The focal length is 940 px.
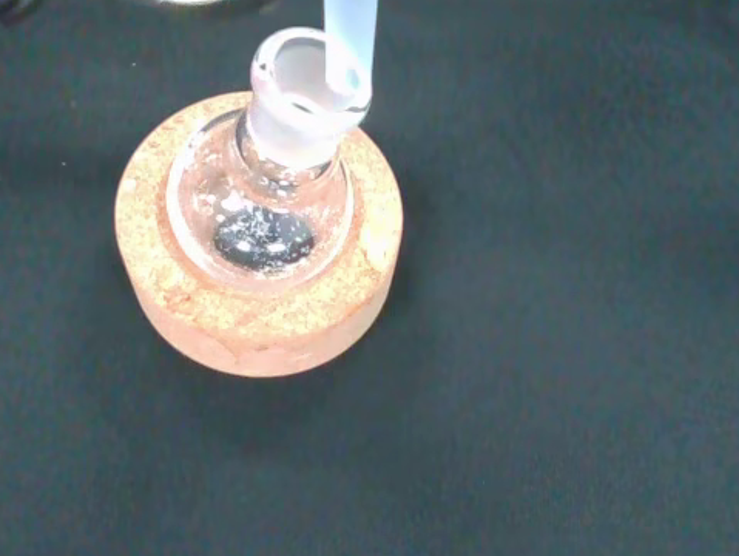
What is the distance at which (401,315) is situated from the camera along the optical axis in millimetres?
284

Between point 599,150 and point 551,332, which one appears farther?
point 599,150

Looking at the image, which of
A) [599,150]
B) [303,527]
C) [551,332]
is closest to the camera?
[303,527]

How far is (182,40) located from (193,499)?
153 millimetres

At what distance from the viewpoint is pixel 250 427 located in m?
0.265

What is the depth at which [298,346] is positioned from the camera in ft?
0.837

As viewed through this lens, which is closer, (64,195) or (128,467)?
(128,467)

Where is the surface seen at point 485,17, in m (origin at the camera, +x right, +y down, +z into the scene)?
(0.041, -0.092, 0.335)

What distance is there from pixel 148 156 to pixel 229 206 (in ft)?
0.113

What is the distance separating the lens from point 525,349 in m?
0.283

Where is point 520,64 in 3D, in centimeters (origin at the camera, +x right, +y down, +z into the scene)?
(5.2, -7.4, 32.8)

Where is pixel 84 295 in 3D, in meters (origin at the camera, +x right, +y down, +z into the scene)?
(-0.083, 0.005, 0.277)

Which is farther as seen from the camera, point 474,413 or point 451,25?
point 451,25

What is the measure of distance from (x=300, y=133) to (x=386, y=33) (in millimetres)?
123

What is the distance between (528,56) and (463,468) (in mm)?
149

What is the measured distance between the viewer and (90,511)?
25.2 cm

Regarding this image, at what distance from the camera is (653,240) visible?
0.304 metres

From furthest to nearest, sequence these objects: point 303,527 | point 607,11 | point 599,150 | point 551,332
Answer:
1. point 607,11
2. point 599,150
3. point 551,332
4. point 303,527

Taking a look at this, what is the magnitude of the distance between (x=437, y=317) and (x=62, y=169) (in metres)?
0.124

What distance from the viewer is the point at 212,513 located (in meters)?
0.254

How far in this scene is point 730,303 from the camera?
297mm

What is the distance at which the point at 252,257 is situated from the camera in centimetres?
25.1

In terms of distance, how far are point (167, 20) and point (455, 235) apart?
0.399 ft
